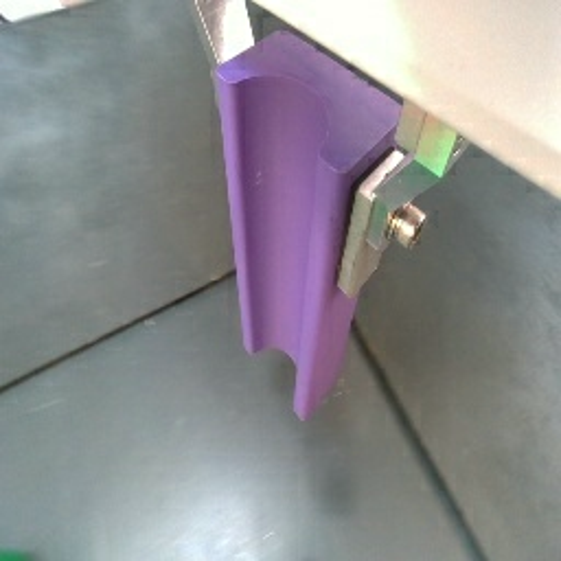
Operator: Give the depth of the point at (277, 130) relative to the camera.
Robot: 14.0 cm
Operator: Quick one: depth of the point at (445, 509)?
Robot: 26.1 cm
Operator: i need the depth for the point at (338, 79)
Robot: 12.8 cm
Operator: What's the depth to the point at (49, 180)?
Robot: 29.3 cm
